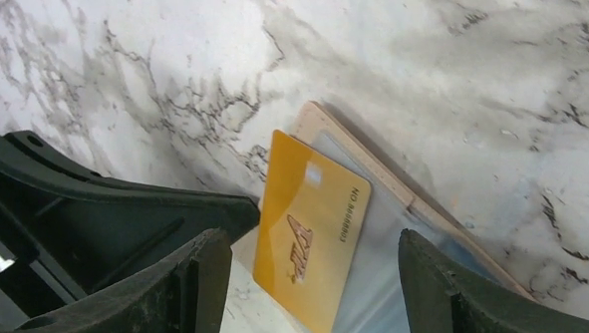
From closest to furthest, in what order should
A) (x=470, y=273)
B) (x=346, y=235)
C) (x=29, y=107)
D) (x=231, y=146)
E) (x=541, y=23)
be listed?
(x=470, y=273) < (x=541, y=23) < (x=346, y=235) < (x=231, y=146) < (x=29, y=107)

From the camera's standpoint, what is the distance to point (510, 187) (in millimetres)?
134

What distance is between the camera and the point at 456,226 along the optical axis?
0.488ft

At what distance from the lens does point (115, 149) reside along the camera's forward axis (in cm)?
31.6

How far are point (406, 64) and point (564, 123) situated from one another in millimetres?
55

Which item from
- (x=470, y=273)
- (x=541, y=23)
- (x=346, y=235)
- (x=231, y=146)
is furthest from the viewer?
(x=231, y=146)

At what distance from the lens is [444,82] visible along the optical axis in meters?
0.143

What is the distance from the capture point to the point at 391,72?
156 millimetres

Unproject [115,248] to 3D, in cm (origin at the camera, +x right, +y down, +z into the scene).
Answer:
(-8.0, 3.7, 19.9)

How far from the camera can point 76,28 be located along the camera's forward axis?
12.61 inches

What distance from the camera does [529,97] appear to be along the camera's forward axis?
125 millimetres

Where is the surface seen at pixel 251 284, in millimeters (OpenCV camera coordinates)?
(-23, 65, 239)

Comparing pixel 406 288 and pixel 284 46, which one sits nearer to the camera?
pixel 406 288

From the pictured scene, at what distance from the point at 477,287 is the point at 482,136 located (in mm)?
65

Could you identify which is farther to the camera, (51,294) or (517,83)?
(51,294)

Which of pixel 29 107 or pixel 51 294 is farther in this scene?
pixel 29 107

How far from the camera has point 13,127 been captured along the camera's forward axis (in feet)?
1.515

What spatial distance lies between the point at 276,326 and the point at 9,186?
14.1cm

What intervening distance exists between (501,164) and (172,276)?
0.340ft

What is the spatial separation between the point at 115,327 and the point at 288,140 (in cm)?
12.7

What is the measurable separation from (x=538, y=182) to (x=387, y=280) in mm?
69

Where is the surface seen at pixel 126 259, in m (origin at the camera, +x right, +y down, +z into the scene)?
(-0.075, 0.042, 0.198)

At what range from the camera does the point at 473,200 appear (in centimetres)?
14.3
